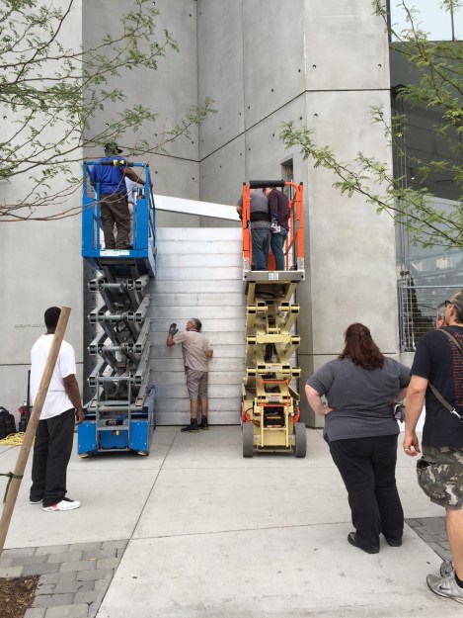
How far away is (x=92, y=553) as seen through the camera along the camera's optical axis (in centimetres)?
378

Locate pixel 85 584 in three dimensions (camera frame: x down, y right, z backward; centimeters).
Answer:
(176, -94, -329)

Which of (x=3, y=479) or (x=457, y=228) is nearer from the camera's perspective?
(x=457, y=228)

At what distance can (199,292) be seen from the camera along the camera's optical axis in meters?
9.32

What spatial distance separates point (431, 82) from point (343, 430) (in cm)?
289

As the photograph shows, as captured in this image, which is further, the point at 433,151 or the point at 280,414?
the point at 433,151

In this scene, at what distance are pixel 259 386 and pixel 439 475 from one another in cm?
382

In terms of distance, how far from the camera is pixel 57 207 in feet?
29.5

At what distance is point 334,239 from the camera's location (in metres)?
8.78

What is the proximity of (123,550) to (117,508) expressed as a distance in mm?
978

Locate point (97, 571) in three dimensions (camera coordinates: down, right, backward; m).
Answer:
(1.78, -0.91, -3.49)

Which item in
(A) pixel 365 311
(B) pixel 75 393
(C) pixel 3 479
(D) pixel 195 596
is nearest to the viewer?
(D) pixel 195 596

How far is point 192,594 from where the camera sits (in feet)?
10.3

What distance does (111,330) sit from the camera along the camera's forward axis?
7086mm

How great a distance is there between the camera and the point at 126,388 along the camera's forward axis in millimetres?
7352

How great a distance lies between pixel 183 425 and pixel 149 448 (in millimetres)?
1974

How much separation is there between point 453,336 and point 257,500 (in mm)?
2698

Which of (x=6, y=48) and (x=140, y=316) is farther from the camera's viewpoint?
(x=140, y=316)

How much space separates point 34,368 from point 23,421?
4067mm

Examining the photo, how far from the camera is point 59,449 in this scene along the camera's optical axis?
475cm

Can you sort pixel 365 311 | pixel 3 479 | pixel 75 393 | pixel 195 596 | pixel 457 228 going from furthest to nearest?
pixel 365 311 > pixel 3 479 > pixel 75 393 > pixel 457 228 > pixel 195 596

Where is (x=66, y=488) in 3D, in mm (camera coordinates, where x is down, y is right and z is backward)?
(1868, -1714, -5332)

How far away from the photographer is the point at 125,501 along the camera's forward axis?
4.96 m
